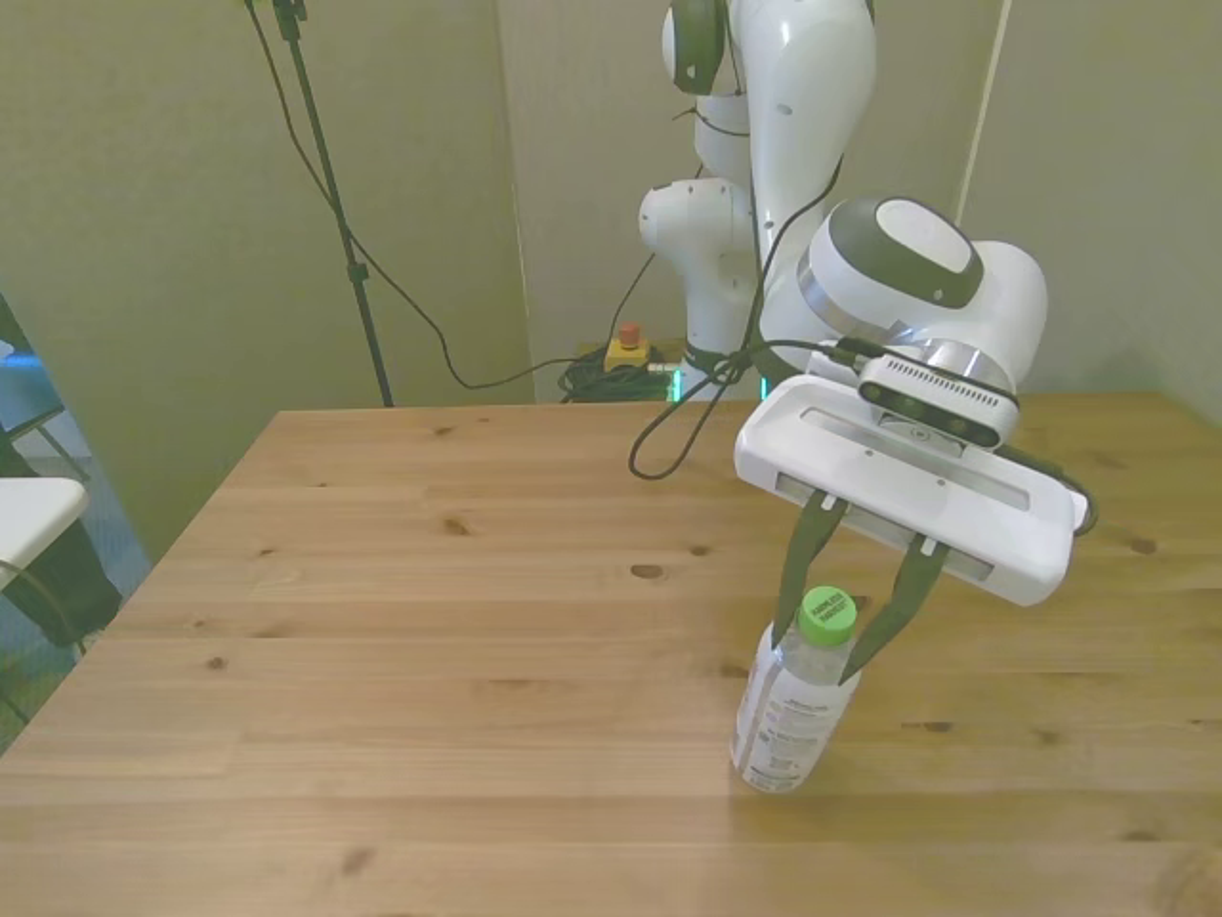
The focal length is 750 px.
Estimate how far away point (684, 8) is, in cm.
74.7
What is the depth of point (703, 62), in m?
0.751
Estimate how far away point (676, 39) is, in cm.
76.4
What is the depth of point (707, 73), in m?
0.761
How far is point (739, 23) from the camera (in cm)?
72.0
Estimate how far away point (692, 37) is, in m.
0.741
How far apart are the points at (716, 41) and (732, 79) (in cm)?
4.9
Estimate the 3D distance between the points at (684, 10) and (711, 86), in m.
0.075
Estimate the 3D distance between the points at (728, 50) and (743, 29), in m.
0.026
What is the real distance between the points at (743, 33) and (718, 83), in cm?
6.0
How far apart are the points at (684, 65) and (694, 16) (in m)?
0.047
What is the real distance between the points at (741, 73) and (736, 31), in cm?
4.3
